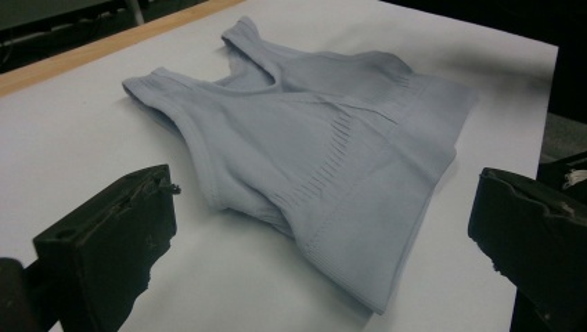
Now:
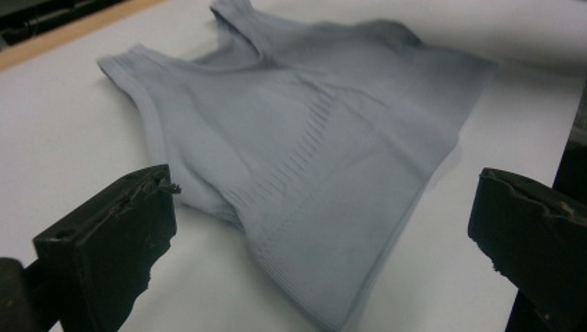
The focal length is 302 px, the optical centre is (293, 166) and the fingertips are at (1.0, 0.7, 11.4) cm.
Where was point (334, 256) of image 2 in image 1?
[369, 249]
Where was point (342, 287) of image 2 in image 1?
[380, 274]
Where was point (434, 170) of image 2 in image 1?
[439, 178]
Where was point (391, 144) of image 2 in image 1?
[403, 155]
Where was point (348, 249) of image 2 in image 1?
[379, 243]
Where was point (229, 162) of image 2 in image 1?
[269, 171]
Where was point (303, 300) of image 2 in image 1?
[350, 285]
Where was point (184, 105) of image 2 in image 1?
[220, 122]
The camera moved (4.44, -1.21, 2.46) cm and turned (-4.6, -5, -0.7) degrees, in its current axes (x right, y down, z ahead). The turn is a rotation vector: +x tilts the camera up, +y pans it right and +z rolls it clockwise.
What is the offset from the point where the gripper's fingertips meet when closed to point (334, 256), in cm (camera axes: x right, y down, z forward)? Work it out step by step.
Same point in image 1: (369, 249)
Lens distortion: small
Without the rotation = (369, 249) rotated by (4.6, 5, 0.7) degrees = (395, 226)
Shift in x = 395 − 334 = 61 px
Pixels from centre = 395 − 293 = 102 px
Depth = (focal length × move right − pixels from centre × move ahead) / shift = (302 × 4.44 − 102 × 2.46) / 61 = (1340.88 − 250.92) / 61 = 1089.96 / 61 = 17.9 cm
Right of the camera = (x − centre x) × depth / focal length = (334 − 293) × 17.9 / 302 = 2.4 cm
Down from the camera = (y − centre y) × depth / focal length = (256 − 166) × 17.9 / 302 = 5.3 cm
Offset = (right, down, depth) − fingertips = (2.4, 5.3, 17.9) − (1.0, 0.7, 11.4) = (1.4, 4.6, 6.5) cm
Between the fingers? no
